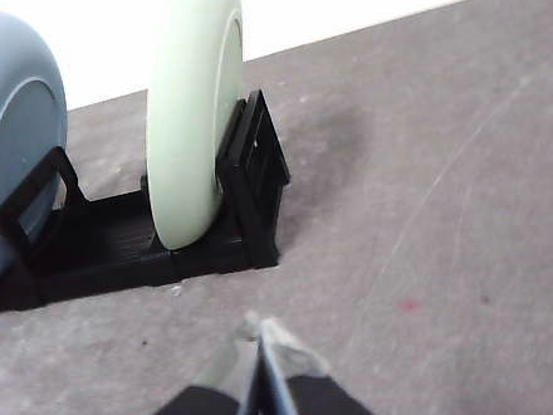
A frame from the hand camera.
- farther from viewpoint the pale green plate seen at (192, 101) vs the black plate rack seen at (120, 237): black plate rack
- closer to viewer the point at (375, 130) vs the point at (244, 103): point at (244, 103)
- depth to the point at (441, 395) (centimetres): 25.2
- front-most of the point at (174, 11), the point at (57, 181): point at (174, 11)
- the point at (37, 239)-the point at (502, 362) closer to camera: point at (502, 362)
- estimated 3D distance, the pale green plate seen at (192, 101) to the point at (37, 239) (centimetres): 21.3
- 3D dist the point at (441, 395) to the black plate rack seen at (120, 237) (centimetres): 29.2
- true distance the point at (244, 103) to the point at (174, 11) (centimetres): 12.6
